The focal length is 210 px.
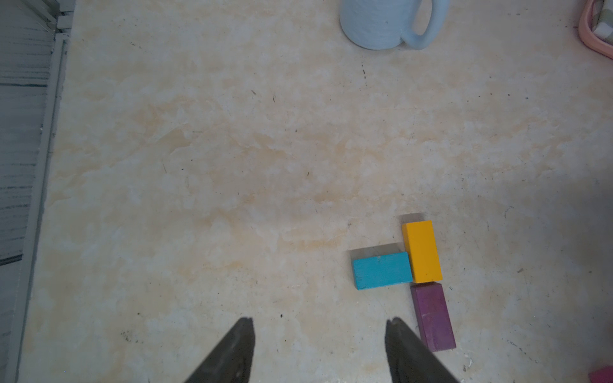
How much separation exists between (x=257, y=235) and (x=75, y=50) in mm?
353

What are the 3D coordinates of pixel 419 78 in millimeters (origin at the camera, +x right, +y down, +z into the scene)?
(142, -151, 285)

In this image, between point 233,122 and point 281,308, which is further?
point 233,122

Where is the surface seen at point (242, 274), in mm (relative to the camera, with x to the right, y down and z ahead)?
(-78, 77, 239)

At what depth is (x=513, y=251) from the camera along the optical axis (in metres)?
0.24

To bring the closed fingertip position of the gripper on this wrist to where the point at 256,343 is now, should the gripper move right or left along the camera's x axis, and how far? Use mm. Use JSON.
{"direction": "left", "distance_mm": 60}

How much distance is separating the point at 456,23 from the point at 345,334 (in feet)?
1.34

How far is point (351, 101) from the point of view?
0.28 metres

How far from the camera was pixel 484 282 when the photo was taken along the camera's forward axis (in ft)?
0.77

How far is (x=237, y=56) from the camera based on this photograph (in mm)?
293

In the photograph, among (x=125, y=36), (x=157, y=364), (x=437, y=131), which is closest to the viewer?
(x=157, y=364)

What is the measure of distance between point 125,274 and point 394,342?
0.948 feet

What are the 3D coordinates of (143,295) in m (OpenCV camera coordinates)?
(-0.186, 0.097, 0.235)

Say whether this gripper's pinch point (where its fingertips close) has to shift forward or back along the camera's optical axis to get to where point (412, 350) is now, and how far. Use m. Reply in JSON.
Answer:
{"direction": "back", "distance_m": 0.024}

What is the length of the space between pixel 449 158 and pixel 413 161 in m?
0.04

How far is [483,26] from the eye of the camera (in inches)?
11.82

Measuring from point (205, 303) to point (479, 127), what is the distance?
1.249 ft

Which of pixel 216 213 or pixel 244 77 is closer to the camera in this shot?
pixel 216 213

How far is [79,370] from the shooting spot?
221mm

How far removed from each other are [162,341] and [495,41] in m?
0.54

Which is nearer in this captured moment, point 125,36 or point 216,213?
point 216,213

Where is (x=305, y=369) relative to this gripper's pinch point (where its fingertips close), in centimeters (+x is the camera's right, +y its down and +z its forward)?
(-0.7, 11.3, 12.6)

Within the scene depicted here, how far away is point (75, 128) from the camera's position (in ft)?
0.90

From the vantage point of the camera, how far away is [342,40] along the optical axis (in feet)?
0.97

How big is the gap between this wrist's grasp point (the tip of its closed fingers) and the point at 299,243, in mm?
150

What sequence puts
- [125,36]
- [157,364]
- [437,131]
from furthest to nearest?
[125,36] → [437,131] → [157,364]

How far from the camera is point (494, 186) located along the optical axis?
10.08 inches
